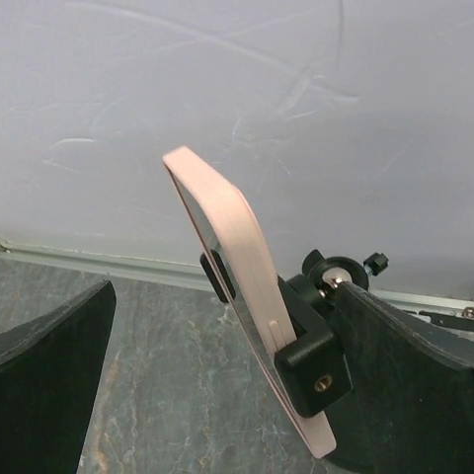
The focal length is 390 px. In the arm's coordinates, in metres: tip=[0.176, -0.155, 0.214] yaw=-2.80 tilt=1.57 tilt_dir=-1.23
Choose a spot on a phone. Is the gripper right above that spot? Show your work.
Phone: at (223, 219)
Spot straight below the gripper: (314, 427)
Gap right in the image ≈ 0.016 m (measured in the arm's xy plane; from this camera angle, the point appears left of the landing spot)
Gap up in the image ≈ -0.009 m (measured in the arm's xy plane; from this camera angle, the point appears above the landing spot)
Image right, in the arm's axes = (cos(yaw), sin(yaw)) = (cos(-2.80), sin(-2.80)) = (-0.942, -0.335)
Image up, in the arm's axes = (-sin(yaw), cos(yaw)) = (0.335, -0.942)
Move = gap right × image right + gap up × image up = 0.016 × (-0.942, -0.335) + (-0.009) × (0.335, -0.942) = (-0.018, 0.003) m
Target = tip + move = (0.176, -0.155) + (-0.018, 0.003) = (0.158, -0.152) m
Distance to move = √((-0.018)² + 0.003²) = 0.018 m
Lined up (within 0.02 m)? 0.018 < 0.02, so yes
